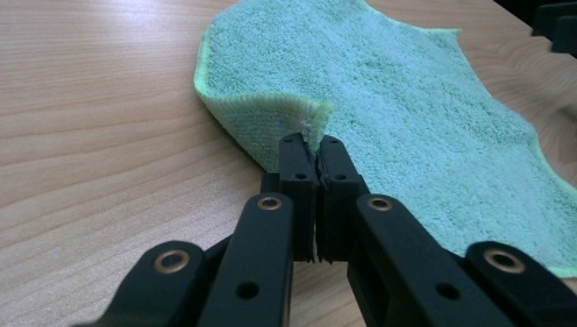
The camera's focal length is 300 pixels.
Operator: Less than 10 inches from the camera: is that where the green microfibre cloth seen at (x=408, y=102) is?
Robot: yes
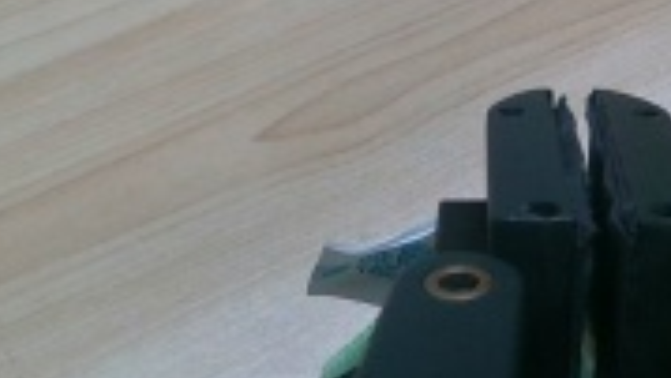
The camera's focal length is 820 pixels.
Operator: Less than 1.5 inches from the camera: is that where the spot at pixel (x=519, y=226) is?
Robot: no
